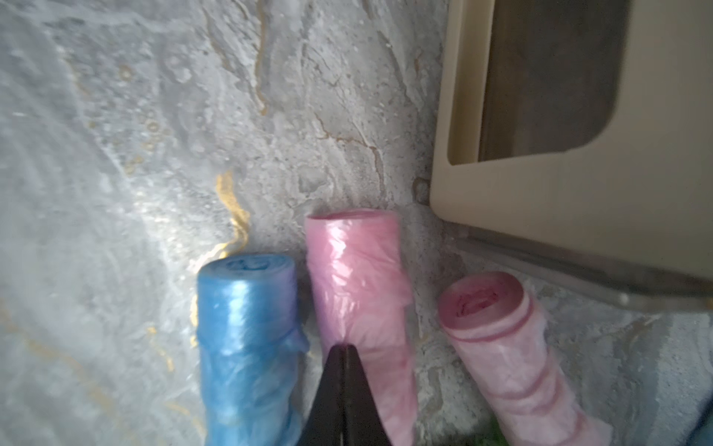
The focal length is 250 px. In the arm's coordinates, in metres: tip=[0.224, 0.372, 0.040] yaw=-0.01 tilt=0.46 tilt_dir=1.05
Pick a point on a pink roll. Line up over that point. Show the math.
Pink roll: pixel (362, 294)
Going straight down, the gripper lands at: (332, 323)
Error right in the picture ≈ 0.006 m
Error up in the picture ≈ 0.024 m
Picture right, in the arm's axes = (cos(yaw), sin(yaw)) = (cos(-0.01), sin(-0.01)) = (1.000, -0.010)
Picture up, in the arm's axes = (-sin(yaw), cos(yaw)) = (0.010, 1.000)
Move = error right × picture right + error up × picture up = 0.006 × (1.000, -0.010) + 0.024 × (0.010, 1.000) = (0.006, 0.024) m
New position = tip + move = (0.224, 0.372) + (0.006, 0.024) = (0.230, 0.396) m
Distance to move = √(0.006² + 0.024²) = 0.025 m
Lined up to begin with (within 0.02 m)? 0.025 ≥ 0.02, so no
